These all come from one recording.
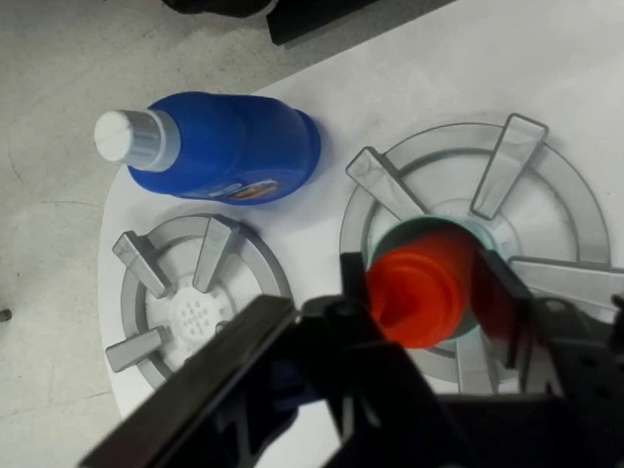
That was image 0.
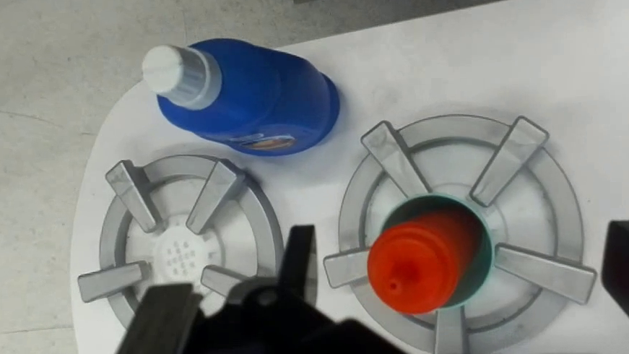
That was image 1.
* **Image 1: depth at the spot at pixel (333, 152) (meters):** 0.321
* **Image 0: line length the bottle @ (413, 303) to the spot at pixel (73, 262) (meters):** 1.003
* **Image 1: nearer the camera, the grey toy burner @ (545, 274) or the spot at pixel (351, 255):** grey toy burner @ (545, 274)
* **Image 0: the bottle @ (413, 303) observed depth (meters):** 0.161
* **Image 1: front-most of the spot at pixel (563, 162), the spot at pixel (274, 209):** spot at pixel (563, 162)
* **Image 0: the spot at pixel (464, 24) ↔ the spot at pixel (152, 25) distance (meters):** 0.778
